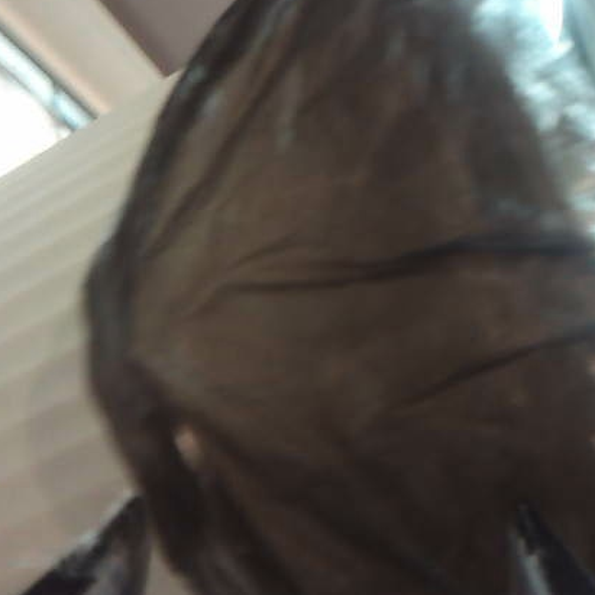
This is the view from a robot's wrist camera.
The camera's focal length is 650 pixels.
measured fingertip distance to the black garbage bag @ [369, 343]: 0.027 metres
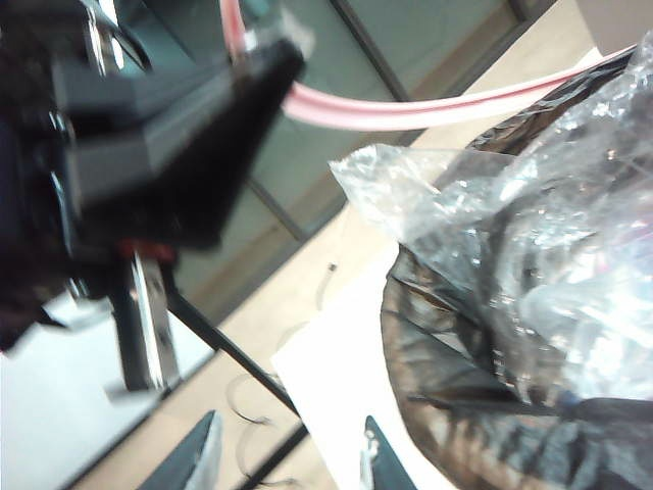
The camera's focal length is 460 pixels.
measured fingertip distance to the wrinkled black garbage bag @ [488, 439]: 0.080 metres
